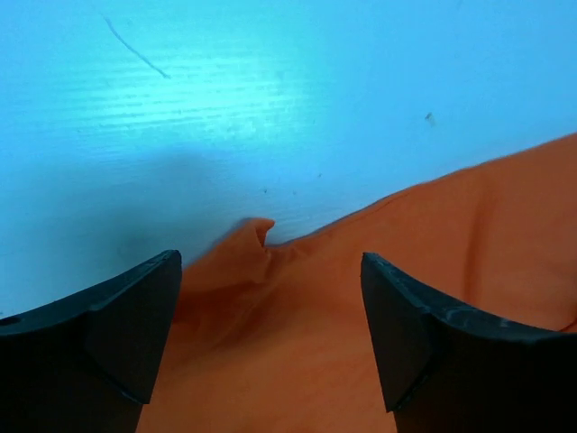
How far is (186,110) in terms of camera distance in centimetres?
19.9

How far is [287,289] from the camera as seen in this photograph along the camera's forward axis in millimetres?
237

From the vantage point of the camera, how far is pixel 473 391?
6.2 cm

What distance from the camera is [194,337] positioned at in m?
0.225

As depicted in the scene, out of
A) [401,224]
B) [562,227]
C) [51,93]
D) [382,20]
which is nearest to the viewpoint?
[51,93]

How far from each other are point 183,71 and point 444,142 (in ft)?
0.596

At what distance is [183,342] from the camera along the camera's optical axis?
223 millimetres

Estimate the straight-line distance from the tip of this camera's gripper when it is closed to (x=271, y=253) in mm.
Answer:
79

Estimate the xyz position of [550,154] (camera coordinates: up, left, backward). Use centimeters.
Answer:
(5.2, -21.6, -28.1)

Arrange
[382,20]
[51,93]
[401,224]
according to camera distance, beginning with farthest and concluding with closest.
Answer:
[401,224], [382,20], [51,93]

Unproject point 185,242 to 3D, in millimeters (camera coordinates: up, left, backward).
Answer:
(-13, 58, -213)

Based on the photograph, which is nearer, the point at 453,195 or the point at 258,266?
the point at 258,266

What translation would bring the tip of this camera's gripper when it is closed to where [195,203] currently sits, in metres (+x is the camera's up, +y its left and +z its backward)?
(0.027, 0.046, -0.061)

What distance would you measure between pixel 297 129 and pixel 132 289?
14.9 cm

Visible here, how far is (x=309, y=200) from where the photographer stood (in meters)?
0.230

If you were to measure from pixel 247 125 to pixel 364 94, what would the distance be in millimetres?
79

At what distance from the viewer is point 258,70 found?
20.5 cm

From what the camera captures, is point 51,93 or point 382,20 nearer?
point 51,93

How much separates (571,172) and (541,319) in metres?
0.132

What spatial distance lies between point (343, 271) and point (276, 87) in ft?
0.422

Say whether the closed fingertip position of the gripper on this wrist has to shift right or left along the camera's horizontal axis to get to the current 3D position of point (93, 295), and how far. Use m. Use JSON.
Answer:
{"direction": "left", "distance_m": 0.046}

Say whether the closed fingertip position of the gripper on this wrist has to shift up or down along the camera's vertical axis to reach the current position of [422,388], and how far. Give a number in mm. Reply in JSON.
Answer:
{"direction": "down", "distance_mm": 23}

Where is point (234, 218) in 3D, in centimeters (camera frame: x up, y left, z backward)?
(0.1, 2.9, -21.9)

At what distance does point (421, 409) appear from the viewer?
8.4cm

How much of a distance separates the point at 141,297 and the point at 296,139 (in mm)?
143

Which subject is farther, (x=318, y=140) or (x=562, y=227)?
(x=562, y=227)

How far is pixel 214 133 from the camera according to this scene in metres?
0.206
